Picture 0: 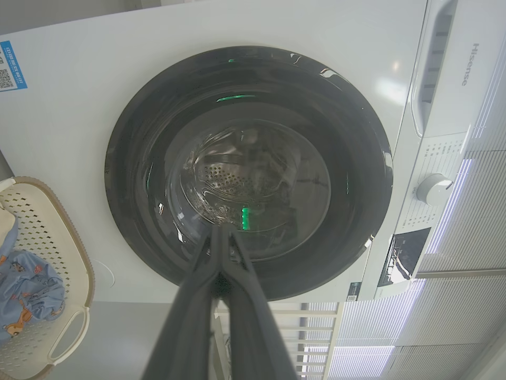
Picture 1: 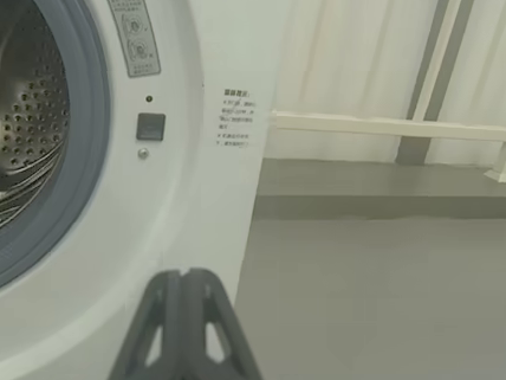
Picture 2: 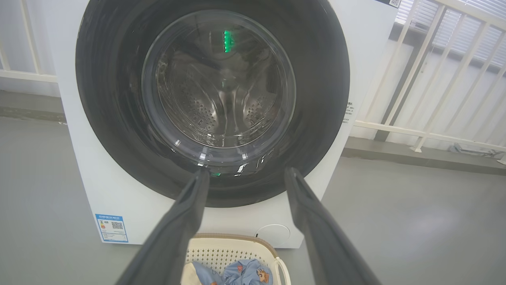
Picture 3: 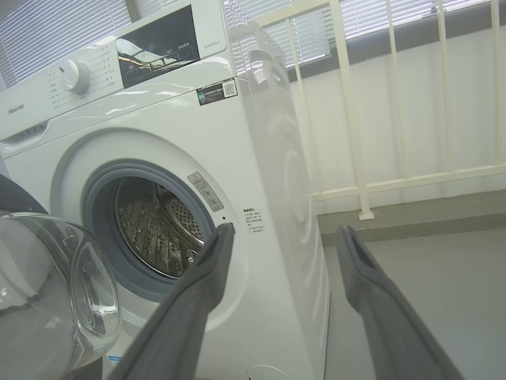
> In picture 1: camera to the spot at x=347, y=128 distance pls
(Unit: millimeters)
1626mm from the camera.
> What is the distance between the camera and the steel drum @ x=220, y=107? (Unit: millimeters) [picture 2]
446mm or so.
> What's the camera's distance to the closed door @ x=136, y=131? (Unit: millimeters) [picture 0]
Looks like 380mm.
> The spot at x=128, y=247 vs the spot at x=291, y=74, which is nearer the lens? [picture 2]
Going with the spot at x=291, y=74.
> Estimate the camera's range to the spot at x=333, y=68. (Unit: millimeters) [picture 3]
That's 1226mm.
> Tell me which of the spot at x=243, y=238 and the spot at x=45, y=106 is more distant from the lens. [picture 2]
The spot at x=45, y=106 is further.
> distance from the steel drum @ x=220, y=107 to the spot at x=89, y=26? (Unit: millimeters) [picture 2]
251mm
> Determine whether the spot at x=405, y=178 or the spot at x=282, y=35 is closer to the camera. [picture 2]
The spot at x=282, y=35 is nearer.
